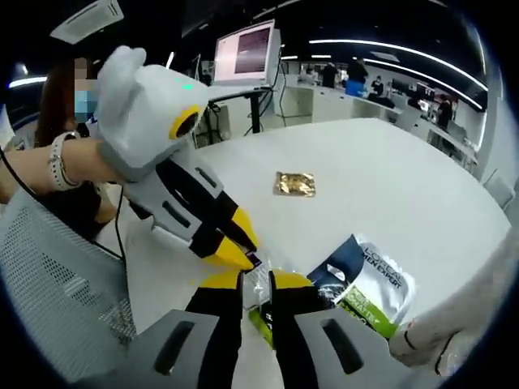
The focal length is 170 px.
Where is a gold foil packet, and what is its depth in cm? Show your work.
Location: (290, 184)
Endpoints: (276, 183), (315, 185)
Apparent size = sqrt((315 - 276)^2 + (185 - 183)^2) = 39 px
Actual size: about 6.4 cm
Depth = focal length * actual size / apparent size = 170 * 6.4 / 39 = 27.9 cm
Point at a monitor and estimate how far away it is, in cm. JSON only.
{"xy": [244, 52], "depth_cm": 45.3}
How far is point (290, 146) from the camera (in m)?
0.399
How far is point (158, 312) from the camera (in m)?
0.121
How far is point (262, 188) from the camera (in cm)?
27.1
